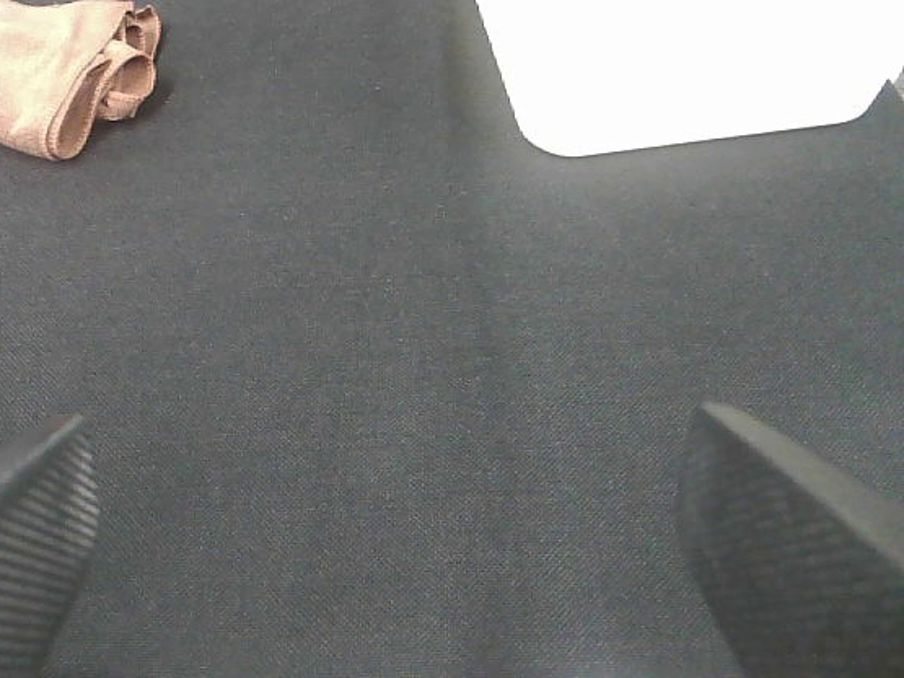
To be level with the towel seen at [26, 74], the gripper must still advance 39 centimetres.
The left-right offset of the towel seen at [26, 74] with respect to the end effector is 20 centimetres to the left.
